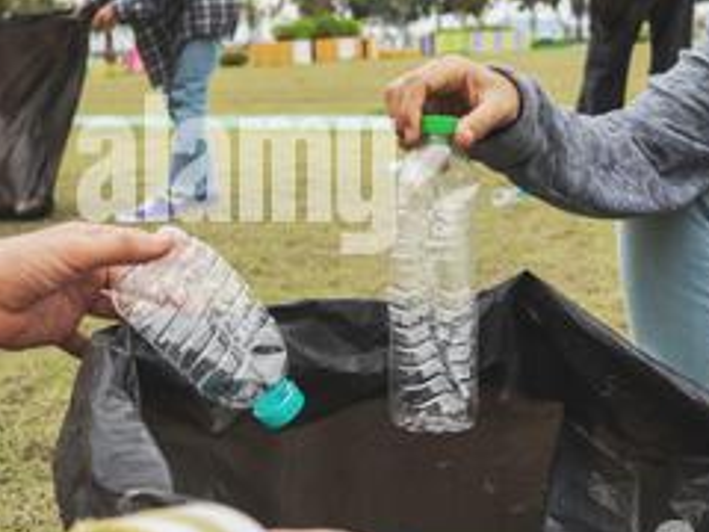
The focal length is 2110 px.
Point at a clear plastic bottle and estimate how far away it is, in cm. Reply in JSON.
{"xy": [435, 288], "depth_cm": 159.1}
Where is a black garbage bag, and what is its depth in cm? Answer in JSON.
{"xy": [453, 489], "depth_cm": 148.4}
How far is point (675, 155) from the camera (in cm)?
157.0
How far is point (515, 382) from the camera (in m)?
1.460
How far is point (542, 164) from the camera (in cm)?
151.3
